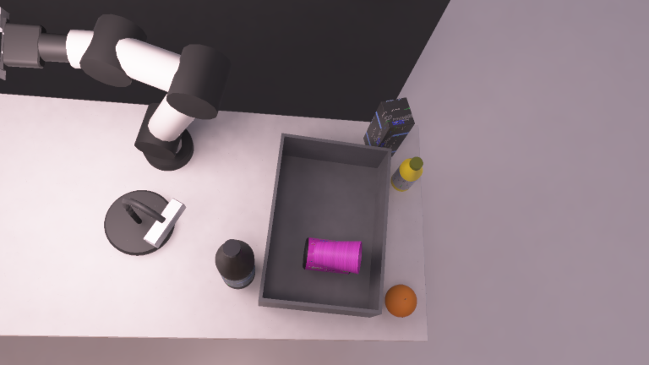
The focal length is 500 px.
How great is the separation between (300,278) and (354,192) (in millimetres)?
254

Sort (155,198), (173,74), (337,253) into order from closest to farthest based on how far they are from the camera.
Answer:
(173,74) < (337,253) < (155,198)

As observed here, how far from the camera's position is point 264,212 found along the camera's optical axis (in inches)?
47.38

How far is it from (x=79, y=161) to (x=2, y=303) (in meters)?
0.34

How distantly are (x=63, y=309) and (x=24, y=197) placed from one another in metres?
0.28

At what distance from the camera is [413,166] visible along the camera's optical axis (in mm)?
1139

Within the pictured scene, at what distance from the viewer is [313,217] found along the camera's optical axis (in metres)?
1.21

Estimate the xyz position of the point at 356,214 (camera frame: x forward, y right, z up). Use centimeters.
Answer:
(122.7, 7.9, -7.9)

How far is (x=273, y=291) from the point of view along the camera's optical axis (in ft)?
3.75

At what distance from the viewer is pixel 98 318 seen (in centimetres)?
108.5

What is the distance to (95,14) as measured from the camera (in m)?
1.26

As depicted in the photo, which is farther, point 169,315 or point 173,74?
point 169,315

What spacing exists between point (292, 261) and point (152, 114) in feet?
1.50

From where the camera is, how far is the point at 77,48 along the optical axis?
891 millimetres

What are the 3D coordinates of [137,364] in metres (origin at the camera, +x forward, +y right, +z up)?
(1.676, -0.625, -0.609)

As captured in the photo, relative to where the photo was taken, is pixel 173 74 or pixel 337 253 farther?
pixel 337 253

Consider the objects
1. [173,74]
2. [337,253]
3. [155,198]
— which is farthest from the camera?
[155,198]

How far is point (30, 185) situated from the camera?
1.16 meters

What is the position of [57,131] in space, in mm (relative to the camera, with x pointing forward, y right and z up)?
(1205, -635, 122)

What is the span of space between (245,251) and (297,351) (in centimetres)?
92.8

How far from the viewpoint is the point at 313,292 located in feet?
3.79

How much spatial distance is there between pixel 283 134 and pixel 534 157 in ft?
4.57
